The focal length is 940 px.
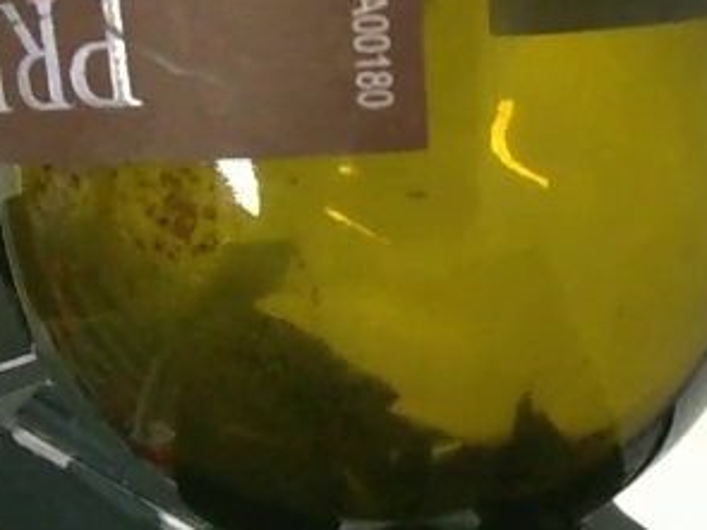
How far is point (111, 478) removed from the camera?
51.5cm

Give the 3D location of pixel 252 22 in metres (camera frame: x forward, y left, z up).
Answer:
(0.073, 0.007, 0.018)

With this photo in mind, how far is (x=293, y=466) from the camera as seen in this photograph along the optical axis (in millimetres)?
85

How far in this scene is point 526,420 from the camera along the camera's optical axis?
8.3cm

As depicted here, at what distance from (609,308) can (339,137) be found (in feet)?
0.09

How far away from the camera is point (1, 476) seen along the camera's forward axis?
0.54m

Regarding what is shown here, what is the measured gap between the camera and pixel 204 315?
8.2 cm

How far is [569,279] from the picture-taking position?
0.08 metres

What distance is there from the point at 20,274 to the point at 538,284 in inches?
1.90

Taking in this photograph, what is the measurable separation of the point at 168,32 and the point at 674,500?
1.297 feet

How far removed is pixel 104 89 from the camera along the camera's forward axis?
0.08 metres

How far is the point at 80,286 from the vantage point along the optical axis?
0.09 m

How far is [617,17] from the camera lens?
7.4 cm

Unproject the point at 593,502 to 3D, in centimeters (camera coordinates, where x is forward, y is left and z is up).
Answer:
(9.1, -2.4, -2.4)

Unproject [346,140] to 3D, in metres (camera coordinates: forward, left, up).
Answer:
(0.074, 0.000, 0.010)

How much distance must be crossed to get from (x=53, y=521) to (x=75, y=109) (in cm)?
49.4

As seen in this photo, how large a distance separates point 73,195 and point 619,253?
0.153 ft

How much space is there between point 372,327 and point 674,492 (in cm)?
37.7
